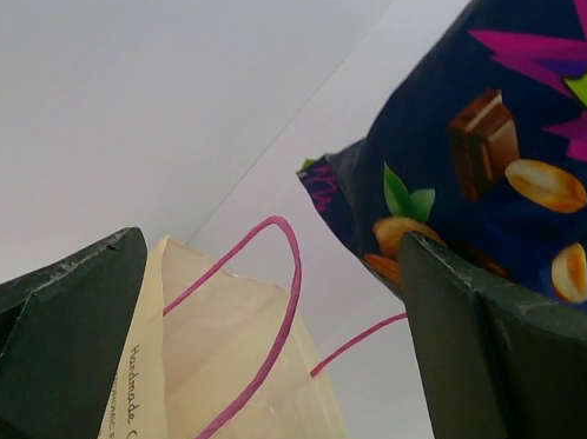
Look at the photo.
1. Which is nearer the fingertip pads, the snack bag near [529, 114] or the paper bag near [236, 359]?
snack bag
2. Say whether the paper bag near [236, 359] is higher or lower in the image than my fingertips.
lower
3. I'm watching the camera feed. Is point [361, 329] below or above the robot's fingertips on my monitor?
below
